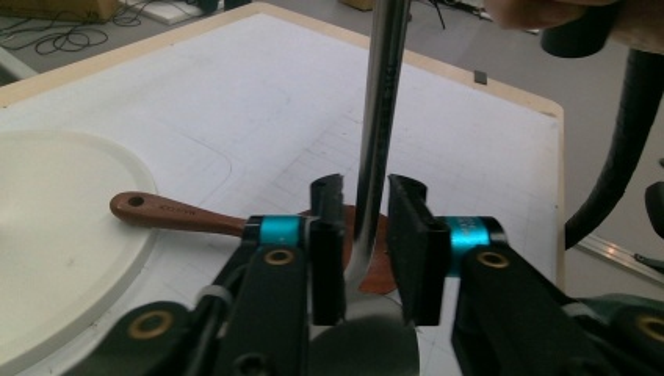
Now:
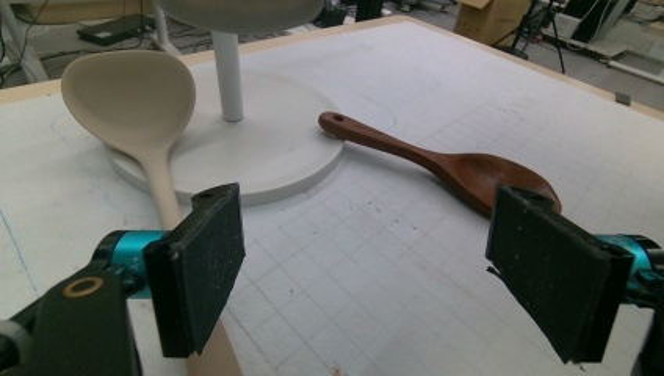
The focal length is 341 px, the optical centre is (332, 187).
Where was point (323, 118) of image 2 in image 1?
[115, 205]
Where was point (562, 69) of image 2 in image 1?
[443, 26]
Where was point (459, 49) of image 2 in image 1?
[316, 44]
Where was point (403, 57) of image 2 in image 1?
[249, 67]
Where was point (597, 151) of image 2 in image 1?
[454, 156]
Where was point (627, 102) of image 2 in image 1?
[484, 81]
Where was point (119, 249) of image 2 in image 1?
on the gripper
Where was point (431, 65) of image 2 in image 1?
[282, 73]
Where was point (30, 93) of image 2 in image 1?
out of view
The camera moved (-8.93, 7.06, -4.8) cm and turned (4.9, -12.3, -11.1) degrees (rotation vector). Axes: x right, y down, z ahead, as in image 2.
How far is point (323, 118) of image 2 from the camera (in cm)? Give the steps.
In image 1: (115, 205)
Lens distortion: small
Corrected for the turn = (115, 205) rotated by (-4.9, 12.3, 11.1) degrees = (204, 200)
Shift in x = 204 - 323 = -119 px
Pixels from centre = 204 - 332 = -128 px
Depth = (focal length * move right - pixels from centre * move ahead) / shift = (341 * (-8.93) - (-128) * (-4.8)) / (-119) = (-3045.13 - 614.4) / (-119) = -3659.53 / (-119) = 30.8 cm
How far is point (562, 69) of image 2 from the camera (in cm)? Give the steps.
In image 1: (443, 26)
Lens distortion: small
Corrected for the turn = (443, 26) rotated by (-4.9, 12.3, 11.1) degrees = (555, 78)
Shift in y = 78 - 69 = 9 px, too small to triangulate
Depth ≈ 228.4 cm
